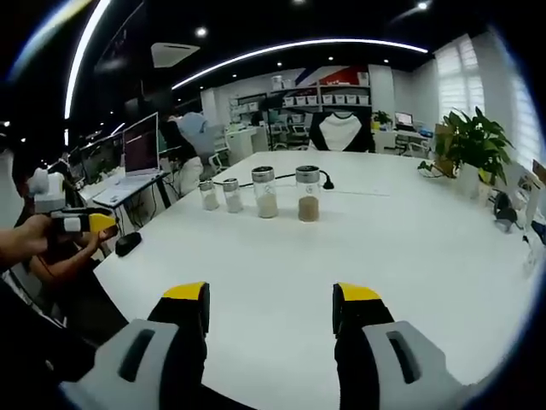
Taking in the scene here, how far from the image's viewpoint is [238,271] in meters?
0.307

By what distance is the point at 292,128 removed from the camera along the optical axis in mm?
4305

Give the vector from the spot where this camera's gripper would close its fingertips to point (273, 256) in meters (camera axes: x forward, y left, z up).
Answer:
(0.205, 0.006, -0.043)

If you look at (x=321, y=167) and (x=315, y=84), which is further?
(x=315, y=84)

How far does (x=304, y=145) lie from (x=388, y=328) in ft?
14.784

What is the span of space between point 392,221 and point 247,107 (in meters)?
5.673

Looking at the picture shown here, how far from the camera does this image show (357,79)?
3.497 metres

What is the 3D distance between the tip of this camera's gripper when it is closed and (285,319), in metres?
0.135

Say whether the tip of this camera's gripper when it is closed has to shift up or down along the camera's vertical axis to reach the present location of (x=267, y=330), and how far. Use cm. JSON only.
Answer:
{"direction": "down", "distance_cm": 11.4}

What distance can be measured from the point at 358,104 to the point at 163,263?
5.015 metres

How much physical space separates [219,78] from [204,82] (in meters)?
0.565

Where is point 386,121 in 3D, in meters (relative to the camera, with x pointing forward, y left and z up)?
(2.325, -1.958, 1.399)

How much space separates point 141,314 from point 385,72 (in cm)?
564.6

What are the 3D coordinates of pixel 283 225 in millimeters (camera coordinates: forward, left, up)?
(419, -31, -49)

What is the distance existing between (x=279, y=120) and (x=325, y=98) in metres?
1.726

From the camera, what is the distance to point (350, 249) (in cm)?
31.6

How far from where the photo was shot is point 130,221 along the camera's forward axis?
1.569 meters

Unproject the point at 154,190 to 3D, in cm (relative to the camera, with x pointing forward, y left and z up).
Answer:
(174.6, 132.3, 16.9)

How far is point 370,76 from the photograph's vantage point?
10.657ft

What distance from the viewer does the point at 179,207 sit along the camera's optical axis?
57.8 centimetres

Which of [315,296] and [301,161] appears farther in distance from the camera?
[301,161]

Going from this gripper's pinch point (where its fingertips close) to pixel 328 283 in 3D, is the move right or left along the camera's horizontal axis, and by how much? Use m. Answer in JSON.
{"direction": "right", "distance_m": 0.081}

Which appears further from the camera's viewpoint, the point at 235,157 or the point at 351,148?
the point at 235,157

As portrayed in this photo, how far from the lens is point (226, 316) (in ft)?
0.735

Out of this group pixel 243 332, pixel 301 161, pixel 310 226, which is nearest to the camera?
pixel 243 332

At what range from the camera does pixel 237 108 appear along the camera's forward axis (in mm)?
5143

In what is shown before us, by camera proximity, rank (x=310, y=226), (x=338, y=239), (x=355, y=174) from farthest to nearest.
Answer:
(x=355, y=174) → (x=310, y=226) → (x=338, y=239)
